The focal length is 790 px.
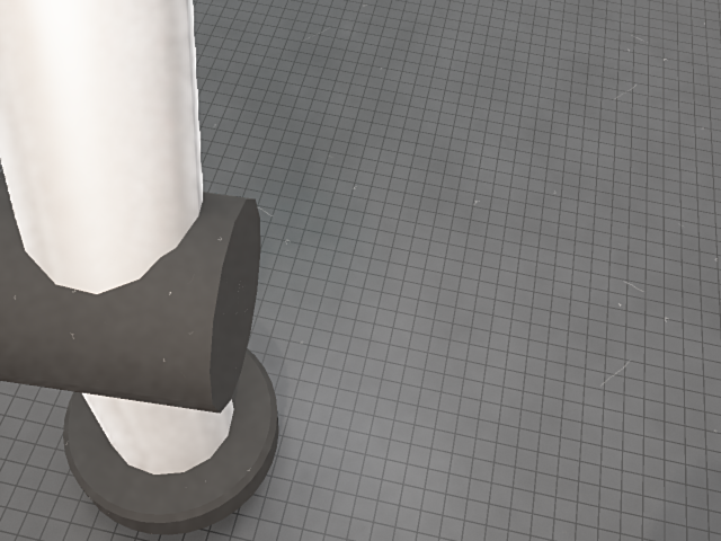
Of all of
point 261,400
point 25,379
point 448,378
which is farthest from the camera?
point 448,378

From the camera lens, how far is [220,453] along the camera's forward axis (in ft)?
1.656

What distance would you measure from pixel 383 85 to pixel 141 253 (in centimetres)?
46.6

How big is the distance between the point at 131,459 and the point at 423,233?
0.295 meters

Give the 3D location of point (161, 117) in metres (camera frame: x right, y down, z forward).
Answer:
(-0.075, -0.058, 0.298)

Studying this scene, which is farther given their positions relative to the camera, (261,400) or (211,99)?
(211,99)

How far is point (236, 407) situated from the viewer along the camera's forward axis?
52.3 centimetres

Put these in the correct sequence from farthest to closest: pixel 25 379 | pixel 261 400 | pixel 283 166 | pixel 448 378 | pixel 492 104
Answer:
pixel 492 104, pixel 283 166, pixel 448 378, pixel 261 400, pixel 25 379

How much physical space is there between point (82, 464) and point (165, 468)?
0.179ft

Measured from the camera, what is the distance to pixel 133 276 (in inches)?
13.15

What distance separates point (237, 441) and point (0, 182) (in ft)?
0.753

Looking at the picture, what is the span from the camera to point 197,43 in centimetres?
76.6

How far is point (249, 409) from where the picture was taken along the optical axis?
0.522 meters

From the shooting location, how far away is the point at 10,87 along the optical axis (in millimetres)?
276

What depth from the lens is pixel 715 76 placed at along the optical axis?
2.553ft

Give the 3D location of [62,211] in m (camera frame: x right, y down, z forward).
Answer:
(-0.117, -0.023, 0.309)

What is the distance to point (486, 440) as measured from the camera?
556mm

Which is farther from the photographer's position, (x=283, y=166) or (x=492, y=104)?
(x=492, y=104)

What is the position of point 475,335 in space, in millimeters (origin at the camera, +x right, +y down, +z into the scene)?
(88, 50, 602)

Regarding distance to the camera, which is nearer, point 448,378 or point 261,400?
point 261,400

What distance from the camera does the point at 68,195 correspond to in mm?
303

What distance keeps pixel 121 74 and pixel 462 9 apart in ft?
1.985

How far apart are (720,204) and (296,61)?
16.07 inches
